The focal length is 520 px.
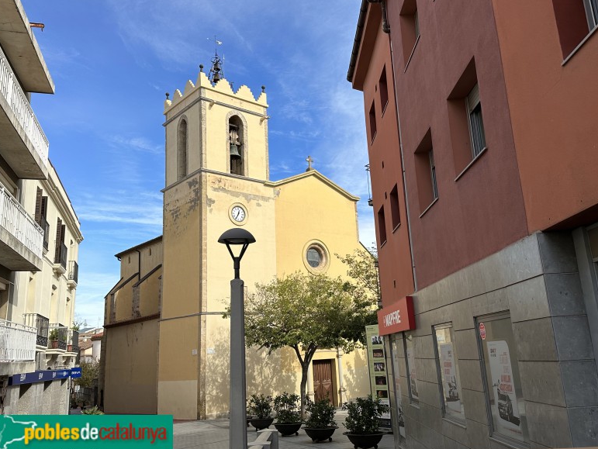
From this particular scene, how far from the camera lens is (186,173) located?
2964cm

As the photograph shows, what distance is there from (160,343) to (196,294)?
4.03 meters

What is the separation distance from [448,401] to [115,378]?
97.9ft

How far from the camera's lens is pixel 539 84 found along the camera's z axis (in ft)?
15.3

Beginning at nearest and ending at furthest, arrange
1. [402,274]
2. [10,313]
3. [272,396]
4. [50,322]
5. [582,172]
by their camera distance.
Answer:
1. [582,172]
2. [402,274]
3. [10,313]
4. [50,322]
5. [272,396]

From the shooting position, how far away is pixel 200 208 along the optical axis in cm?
2710

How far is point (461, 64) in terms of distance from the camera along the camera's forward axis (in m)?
6.71

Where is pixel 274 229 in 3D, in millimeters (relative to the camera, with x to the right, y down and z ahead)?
(-1380, 311, 29625)

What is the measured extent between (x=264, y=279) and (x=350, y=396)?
820 cm

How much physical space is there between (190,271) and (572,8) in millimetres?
24298

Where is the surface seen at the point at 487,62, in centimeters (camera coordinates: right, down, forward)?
(212, -183, 583)

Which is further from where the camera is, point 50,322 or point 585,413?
point 50,322

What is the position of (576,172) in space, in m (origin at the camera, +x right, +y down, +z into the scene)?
(2.20, -0.41, 4.09)

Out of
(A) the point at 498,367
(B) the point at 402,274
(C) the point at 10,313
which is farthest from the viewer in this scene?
(C) the point at 10,313

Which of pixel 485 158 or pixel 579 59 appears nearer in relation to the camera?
pixel 579 59

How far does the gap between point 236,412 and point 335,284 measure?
17.7 metres

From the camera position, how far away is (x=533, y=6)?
4.74 m

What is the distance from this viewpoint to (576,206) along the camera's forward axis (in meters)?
4.11

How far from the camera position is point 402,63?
9956mm

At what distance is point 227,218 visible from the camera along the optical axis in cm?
2793

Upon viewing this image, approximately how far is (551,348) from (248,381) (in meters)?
23.1

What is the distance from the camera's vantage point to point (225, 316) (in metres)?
25.3

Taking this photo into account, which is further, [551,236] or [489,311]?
[489,311]
